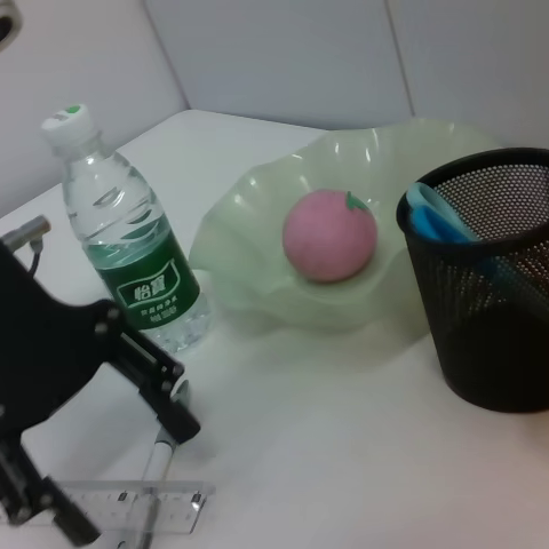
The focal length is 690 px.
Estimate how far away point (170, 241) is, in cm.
45.6
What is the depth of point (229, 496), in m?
0.363
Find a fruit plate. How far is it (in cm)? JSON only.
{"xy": [251, 245], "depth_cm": 51.8}
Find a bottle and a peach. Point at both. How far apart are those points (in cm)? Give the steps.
Bottle: at (129, 263), depth ≈ 44.1 cm
Peach: at (329, 236), depth ≈ 45.3 cm
Offset in the image plane ≈ 13.1 cm
Depth offset = 45.3 - 44.1 = 1.2 cm
Distance = √(offset in the image plane² + depth offset²) = √(13.1² + 1.2²) = 13.2 cm
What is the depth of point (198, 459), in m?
0.394
